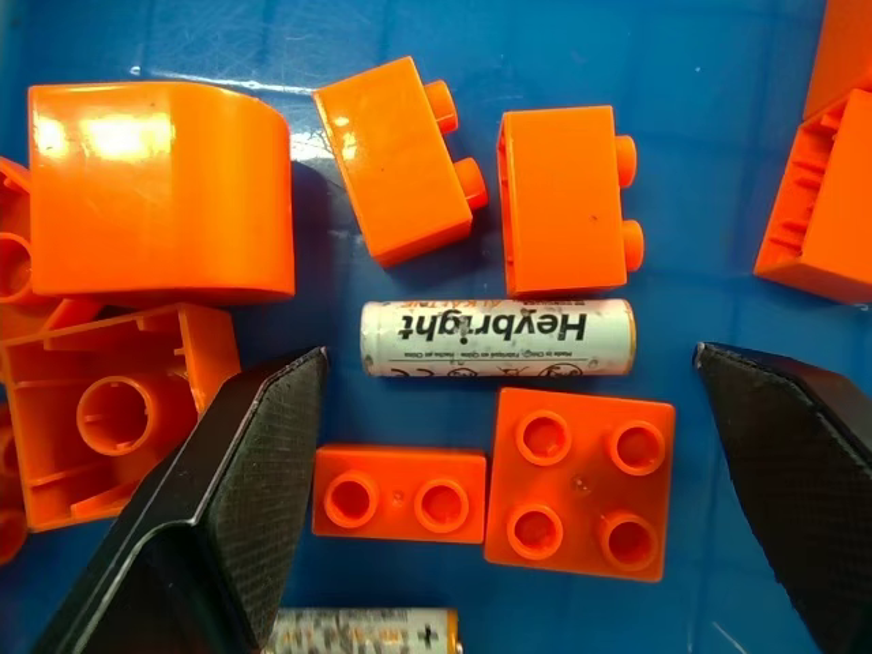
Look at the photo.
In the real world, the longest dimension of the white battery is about 0.049 m.
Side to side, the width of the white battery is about 0.014 m.
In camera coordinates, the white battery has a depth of 0.096 m.
